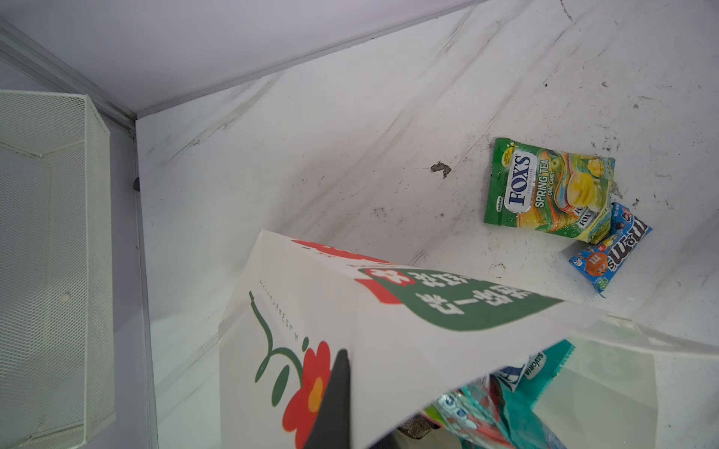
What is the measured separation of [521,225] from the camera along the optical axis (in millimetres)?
371

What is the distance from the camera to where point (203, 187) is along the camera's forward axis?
454 millimetres

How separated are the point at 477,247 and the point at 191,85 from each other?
598 millimetres

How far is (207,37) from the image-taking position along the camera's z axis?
432 millimetres

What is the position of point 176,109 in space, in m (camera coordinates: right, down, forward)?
(-0.345, -0.203, 0.496)

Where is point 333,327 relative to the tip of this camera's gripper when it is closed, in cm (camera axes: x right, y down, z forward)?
(-0.7, -0.9, 1.1)

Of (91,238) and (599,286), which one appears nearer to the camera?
(91,238)

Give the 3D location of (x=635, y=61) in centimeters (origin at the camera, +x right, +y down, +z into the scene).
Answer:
(47.3, -25.0, 42.3)

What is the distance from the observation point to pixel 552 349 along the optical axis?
0.587 feet

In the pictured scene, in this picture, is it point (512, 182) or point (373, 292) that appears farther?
point (512, 182)

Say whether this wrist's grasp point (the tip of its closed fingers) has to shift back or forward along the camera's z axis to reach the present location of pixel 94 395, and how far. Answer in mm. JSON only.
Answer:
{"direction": "forward", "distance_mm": 128}

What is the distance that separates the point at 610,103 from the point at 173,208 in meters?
0.76

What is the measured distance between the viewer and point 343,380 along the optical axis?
0.252 ft

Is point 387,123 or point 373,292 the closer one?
point 373,292

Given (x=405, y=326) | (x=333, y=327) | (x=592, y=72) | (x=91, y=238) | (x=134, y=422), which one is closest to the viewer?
(x=405, y=326)

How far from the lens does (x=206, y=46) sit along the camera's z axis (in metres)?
0.45

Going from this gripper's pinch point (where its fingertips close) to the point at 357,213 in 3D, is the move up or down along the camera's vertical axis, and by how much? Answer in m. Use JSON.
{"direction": "up", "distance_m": 0.062}

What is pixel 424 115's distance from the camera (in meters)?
0.44

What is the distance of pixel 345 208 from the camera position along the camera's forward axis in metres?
0.42

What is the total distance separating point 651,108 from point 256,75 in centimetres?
67.8

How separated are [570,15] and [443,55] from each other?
23.3 cm

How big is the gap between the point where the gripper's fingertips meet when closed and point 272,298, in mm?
95

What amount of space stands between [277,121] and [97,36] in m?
0.28

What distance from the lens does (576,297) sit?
1.176 ft

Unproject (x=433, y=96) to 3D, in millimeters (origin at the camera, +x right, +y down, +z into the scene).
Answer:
(143, -205, 446)

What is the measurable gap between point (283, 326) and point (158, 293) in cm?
39.9

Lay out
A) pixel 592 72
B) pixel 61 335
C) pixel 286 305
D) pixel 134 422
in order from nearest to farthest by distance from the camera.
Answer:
pixel 286 305, pixel 61 335, pixel 134 422, pixel 592 72
